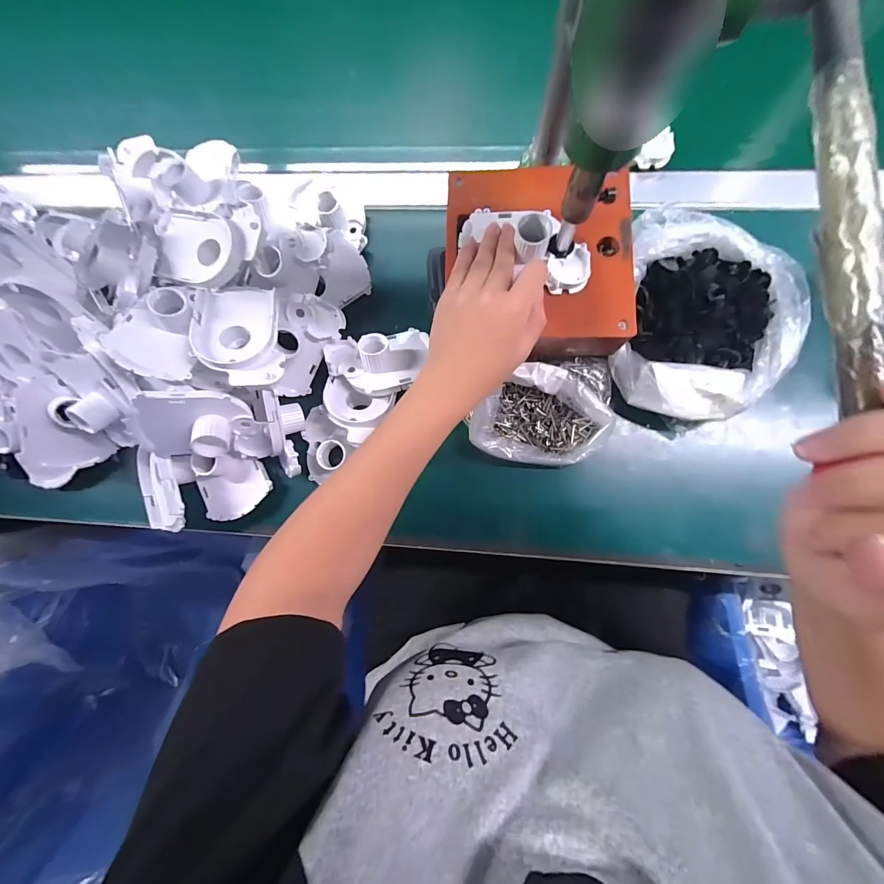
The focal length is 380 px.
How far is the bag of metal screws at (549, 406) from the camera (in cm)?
34.0
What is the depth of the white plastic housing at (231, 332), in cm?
30.9
